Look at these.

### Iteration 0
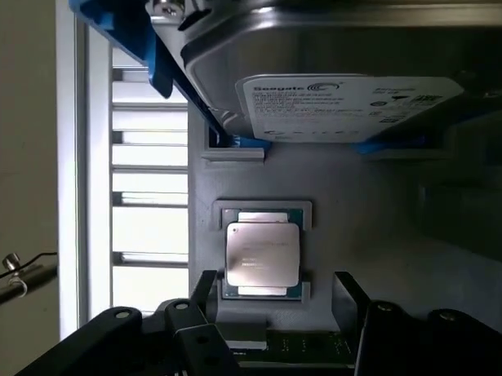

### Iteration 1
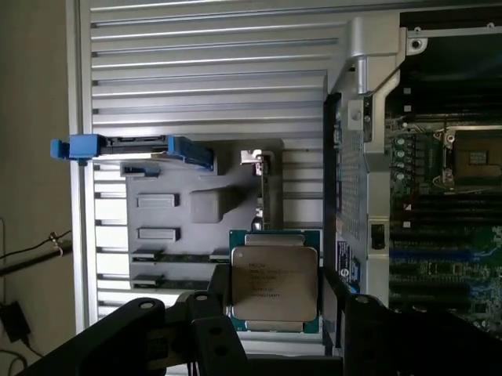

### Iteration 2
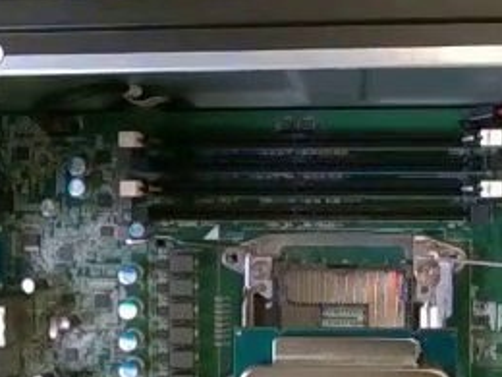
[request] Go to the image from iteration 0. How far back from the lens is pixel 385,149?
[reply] Its depth is about 17.6 cm.
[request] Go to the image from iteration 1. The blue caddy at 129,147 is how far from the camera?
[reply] It's about 26.8 cm away.
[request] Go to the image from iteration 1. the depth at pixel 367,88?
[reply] Estimated at 23.5 cm.
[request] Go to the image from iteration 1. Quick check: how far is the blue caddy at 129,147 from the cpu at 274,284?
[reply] 19.1 cm or so.
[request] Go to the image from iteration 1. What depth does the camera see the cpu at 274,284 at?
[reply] Its depth is about 13.9 cm.
